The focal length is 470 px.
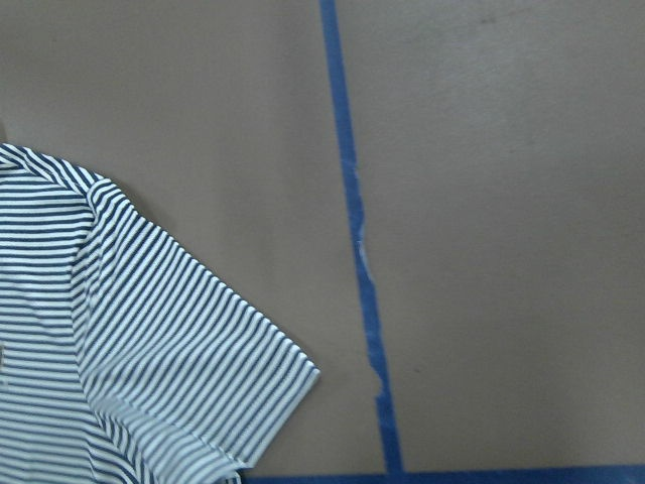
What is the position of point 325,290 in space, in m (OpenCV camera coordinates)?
(0.001, 0.028, 0.262)

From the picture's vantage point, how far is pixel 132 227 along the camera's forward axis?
0.295m

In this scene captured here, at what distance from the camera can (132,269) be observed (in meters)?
0.293

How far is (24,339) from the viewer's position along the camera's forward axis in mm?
307

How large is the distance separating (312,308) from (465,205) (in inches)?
3.93

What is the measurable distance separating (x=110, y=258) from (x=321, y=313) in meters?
0.142

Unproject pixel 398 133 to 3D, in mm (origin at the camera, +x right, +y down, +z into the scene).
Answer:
(42, -60, 261)

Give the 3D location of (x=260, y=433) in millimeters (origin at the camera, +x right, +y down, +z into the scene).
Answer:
(-35, 108, 261)

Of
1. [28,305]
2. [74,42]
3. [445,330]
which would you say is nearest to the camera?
[445,330]

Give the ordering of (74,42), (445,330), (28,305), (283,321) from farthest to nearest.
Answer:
1. (74,42)
2. (28,305)
3. (283,321)
4. (445,330)

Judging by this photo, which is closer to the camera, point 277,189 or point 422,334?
point 422,334

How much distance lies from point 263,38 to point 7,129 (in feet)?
0.681

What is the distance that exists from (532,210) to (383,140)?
0.087 m

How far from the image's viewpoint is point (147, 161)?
1.004 feet

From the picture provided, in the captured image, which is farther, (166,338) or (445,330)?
(166,338)

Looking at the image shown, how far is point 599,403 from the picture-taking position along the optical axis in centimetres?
21.8

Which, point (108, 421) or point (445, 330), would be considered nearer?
point (445, 330)

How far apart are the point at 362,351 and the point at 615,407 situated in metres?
0.122

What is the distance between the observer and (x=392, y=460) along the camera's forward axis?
24.0 centimetres

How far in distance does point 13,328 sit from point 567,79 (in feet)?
1.214

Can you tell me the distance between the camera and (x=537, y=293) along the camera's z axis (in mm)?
231

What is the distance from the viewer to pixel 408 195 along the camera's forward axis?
10.03 inches

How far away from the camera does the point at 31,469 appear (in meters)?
0.300
